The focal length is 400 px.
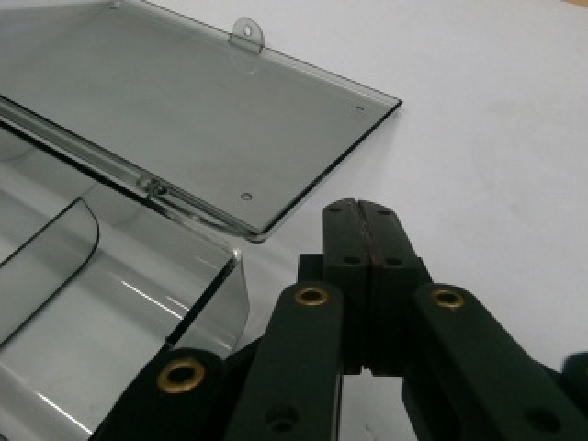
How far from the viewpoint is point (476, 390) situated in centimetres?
5.0

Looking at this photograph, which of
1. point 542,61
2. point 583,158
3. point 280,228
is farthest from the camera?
point 542,61

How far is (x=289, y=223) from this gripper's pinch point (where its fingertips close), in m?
0.046

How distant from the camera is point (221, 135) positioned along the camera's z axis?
17.9 cm

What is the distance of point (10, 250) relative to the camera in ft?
0.475

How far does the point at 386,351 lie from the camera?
0.079 meters

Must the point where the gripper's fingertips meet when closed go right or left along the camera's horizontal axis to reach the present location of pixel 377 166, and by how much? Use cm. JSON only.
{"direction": "right", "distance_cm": 1.9}

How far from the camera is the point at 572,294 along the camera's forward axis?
5.39 inches

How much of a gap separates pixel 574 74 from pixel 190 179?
21.4 cm

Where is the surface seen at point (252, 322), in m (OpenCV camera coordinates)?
(-0.013, 0.033, 0.131)

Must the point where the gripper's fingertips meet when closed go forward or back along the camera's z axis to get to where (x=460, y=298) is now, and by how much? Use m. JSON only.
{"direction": "back", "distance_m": 0.040}

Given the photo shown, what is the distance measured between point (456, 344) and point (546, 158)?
0.507 feet

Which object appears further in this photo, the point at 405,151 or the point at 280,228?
the point at 405,151

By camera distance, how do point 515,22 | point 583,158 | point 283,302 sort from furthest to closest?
point 515,22
point 583,158
point 283,302

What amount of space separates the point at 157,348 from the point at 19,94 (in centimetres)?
14.7

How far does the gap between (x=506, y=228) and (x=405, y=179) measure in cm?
4.5

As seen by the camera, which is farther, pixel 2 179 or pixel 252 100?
pixel 252 100

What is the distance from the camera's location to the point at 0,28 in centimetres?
22.4

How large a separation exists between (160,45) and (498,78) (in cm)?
18.3

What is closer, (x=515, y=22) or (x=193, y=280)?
(x=193, y=280)

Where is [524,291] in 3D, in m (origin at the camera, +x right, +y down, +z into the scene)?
(0.083, 0.026, 0.138)

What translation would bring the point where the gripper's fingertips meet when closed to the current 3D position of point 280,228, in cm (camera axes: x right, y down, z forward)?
(-2.2, -0.5, 4.1)

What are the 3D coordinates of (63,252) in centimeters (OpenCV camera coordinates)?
(-8.0, 1.1, 14.4)

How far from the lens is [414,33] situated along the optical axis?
22.9cm

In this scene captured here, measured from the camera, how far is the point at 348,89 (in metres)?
0.199

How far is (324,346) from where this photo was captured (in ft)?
0.198

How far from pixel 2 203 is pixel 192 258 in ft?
0.250
